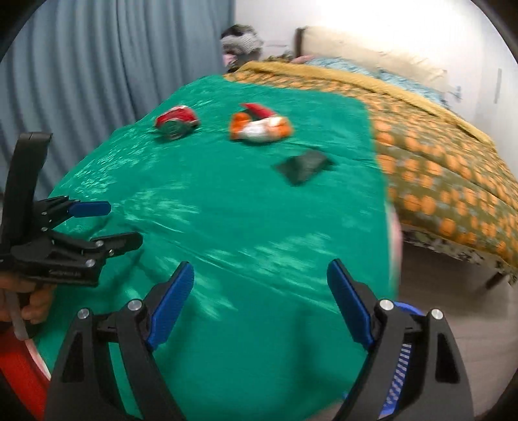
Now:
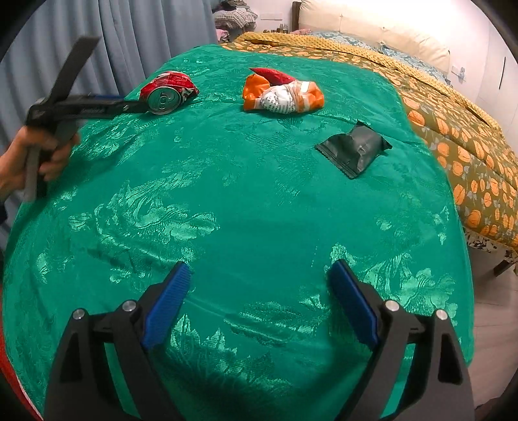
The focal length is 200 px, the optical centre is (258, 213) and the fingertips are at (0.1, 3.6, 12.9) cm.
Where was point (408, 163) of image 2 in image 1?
[348, 175]
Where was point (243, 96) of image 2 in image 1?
[230, 129]
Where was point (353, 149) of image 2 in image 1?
[299, 167]
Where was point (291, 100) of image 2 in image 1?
[263, 132]
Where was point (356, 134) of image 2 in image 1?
[307, 156]
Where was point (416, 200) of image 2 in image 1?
[345, 200]
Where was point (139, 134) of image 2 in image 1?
[154, 153]
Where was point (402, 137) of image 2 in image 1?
[353, 155]
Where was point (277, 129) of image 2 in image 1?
[252, 153]
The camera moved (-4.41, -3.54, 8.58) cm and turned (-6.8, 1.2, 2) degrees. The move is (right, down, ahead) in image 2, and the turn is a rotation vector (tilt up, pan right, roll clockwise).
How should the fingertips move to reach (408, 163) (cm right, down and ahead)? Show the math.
In image 1: (348, 175)
Lens distortion: too large to triangulate
Depth ≈ 17.4 cm
Right of the camera ≈ 16.9 cm
Down from the camera ≈ -5.7 cm
From the fingertips = (right, down, depth) - fingertips = (16.9, -5.7, 17.4) - (0.1, 3.6, 12.9) = (16.8, -9.3, 4.5) cm
Between the fingers? no
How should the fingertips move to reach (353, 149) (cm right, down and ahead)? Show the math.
In image 1: (299, 167)
Lens distortion: too large to triangulate
Depth ≈ 16.8 cm
Right of the camera ≈ 9.0 cm
Down from the camera ≈ -6.1 cm
From the fingertips = (right, down, depth) - fingertips = (9.0, -6.1, 16.8) - (0.1, 3.6, 12.9) = (8.9, -9.7, 3.9) cm
Between the fingers? no
